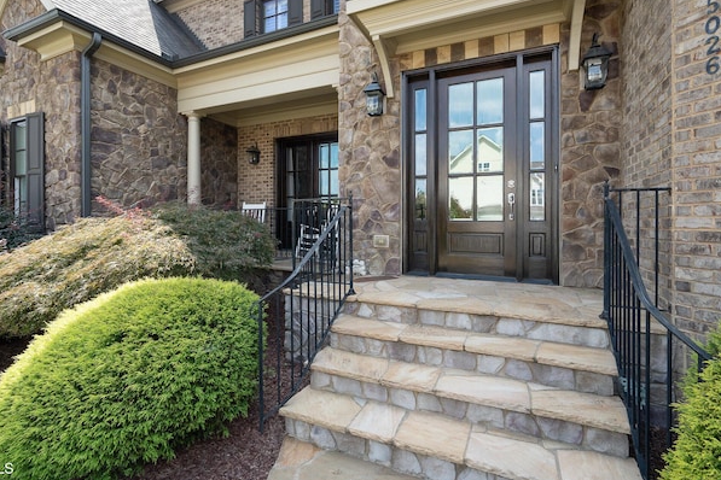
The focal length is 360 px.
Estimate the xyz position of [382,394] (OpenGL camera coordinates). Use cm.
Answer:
(14, -98, -229)

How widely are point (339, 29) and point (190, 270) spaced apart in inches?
126

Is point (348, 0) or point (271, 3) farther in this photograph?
point (271, 3)

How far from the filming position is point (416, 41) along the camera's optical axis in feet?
12.1

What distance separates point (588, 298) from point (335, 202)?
2.48 m

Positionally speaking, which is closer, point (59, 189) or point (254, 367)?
point (254, 367)

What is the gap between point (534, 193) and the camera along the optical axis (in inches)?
137

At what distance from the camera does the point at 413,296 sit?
295cm

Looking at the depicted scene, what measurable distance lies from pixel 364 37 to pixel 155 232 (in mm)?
3028

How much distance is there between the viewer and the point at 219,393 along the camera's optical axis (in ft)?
7.07

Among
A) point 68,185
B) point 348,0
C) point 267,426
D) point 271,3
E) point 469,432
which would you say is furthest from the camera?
point 271,3

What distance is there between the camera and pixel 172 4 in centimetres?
728

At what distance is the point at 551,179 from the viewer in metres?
3.40

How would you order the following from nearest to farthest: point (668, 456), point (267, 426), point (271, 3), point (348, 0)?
point (668, 456) → point (267, 426) → point (348, 0) → point (271, 3)

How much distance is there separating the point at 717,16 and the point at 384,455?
2939mm

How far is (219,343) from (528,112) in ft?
10.9

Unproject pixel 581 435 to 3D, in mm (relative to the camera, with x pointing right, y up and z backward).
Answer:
(1115, -989, -1830)

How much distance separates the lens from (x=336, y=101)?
5925mm

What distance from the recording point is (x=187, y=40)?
22.6 feet

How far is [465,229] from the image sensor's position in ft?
12.3

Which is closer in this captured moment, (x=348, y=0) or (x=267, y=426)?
(x=267, y=426)

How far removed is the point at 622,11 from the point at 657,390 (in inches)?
119

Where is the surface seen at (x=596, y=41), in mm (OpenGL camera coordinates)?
(2044, 1726, -3094)
